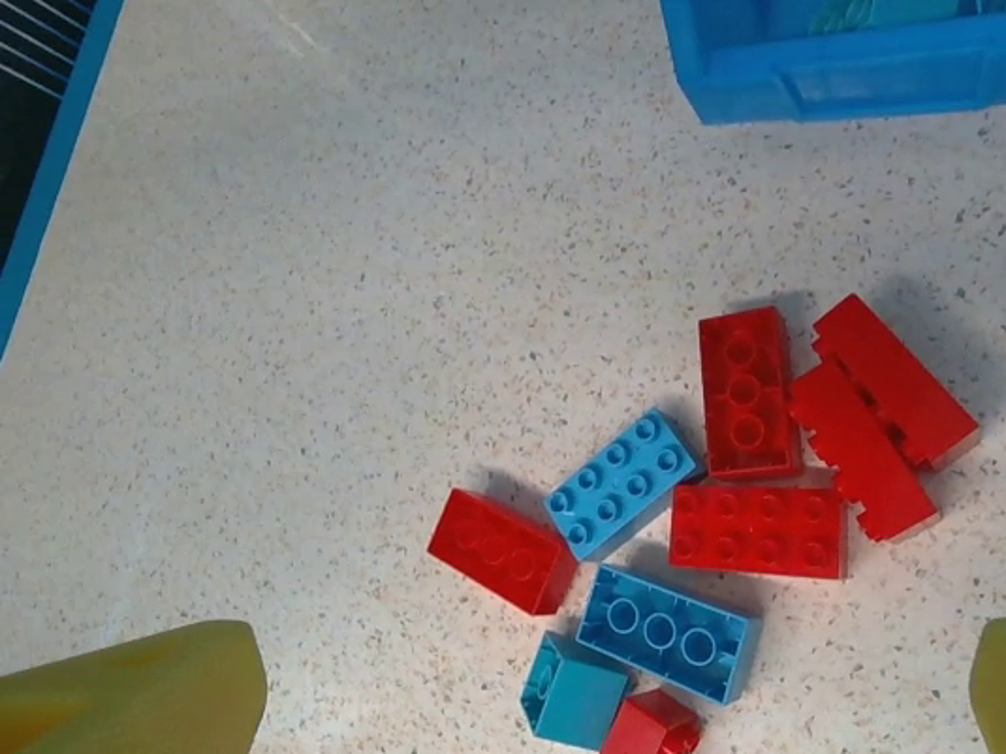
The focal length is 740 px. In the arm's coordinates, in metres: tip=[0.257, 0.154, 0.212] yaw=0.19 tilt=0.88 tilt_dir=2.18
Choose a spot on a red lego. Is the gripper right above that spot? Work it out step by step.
Red lego: at (754, 442)
Going straight down, the gripper lands at: (860, 636)
Offset right in the picture ≈ -0.027 m
Offset up in the picture ≈ 0.069 m
Picture right, in the arm's axes = (cos(yaw), sin(yaw)) = (cos(0.19), sin(0.19)) = (0.982, 0.189)
Picture up, in the arm's axes = (-sin(yaw), cos(yaw)) = (-0.189, 0.982)
Move = offset right × picture right + offset up × picture up = -0.027 × (0.982, 0.189) + 0.069 × (-0.189, 0.982) = (-0.040, 0.063) m
Target = tip + move = (0.257, 0.154) + (-0.040, 0.063) = (0.217, 0.217) m
Distance to move = √((-0.040)² + 0.063²) = 0.075 m
Lined up (within 0.02 m)? 0.075 ≥ 0.02, so no
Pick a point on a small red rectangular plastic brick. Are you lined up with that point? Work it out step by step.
Small red rectangular plastic brick: at (728, 527)
Going straight down, the gripper lands at: (860, 636)
Offset right in the picture ≈ -0.039 m
Offset up in the picture ≈ 0.039 m
Picture right, in the arm's axes = (cos(yaw), sin(yaw)) = (cos(0.19), sin(0.19)) = (0.982, 0.189)
Picture up, in the arm's axes = (-sin(yaw), cos(yaw)) = (-0.189, 0.982)
Move = offset right × picture right + offset up × picture up = -0.039 × (0.982, 0.189) + 0.039 × (-0.189, 0.982) = (-0.046, 0.031) m
Target = tip + move = (0.257, 0.154) + (-0.046, 0.031) = (0.211, 0.185) m
Distance to move = √((-0.046)² + 0.031²) = 0.055 m
Lined up (within 0.02 m)? 0.055 ≥ 0.02, so no
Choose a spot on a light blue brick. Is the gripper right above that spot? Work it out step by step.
Light blue brick: at (615, 493)
Going straight down, the gripper lands at: (860, 636)
Offset right in the picture ≈ -0.086 m
Offset up in the picture ≈ 0.056 m
Picture right, in the arm's axes = (cos(yaw), sin(yaw)) = (cos(0.19), sin(0.19)) = (0.982, 0.189)
Picture up, in the arm's axes = (-sin(yaw), cos(yaw)) = (-0.189, 0.982)
Move = offset right × picture right + offset up × picture up = -0.086 × (0.982, 0.189) + 0.056 × (-0.189, 0.982) = (-0.095, 0.039) m
Target = tip + move = (0.257, 0.154) + (-0.095, 0.039) = (0.162, 0.193) m
Distance to move = √((-0.095)² + 0.039²) = 0.103 m
Lined up (within 0.02 m)? 0.103 ≥ 0.02, so no
